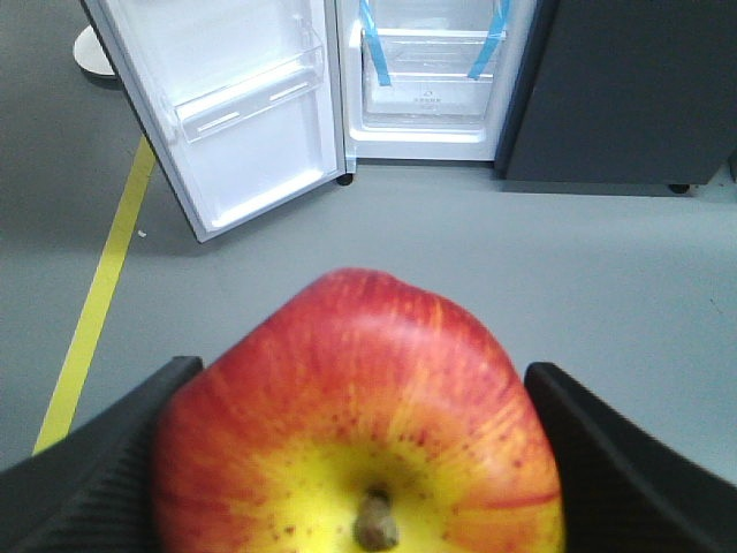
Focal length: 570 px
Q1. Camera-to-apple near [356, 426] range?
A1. The camera is 0.088 m from the apple near [356, 426].

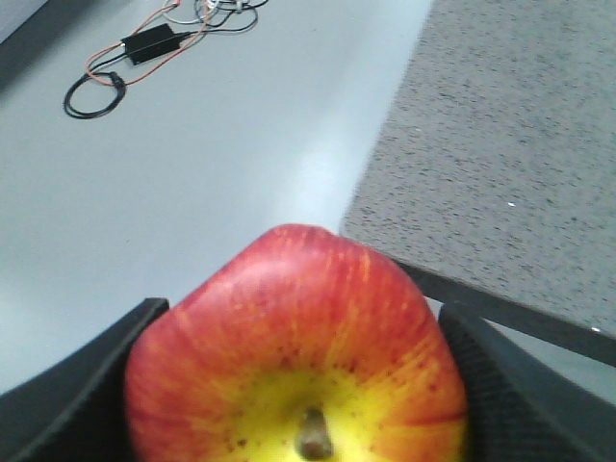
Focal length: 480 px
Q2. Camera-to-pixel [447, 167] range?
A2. The camera is 0.356 m from pixel [447, 167].

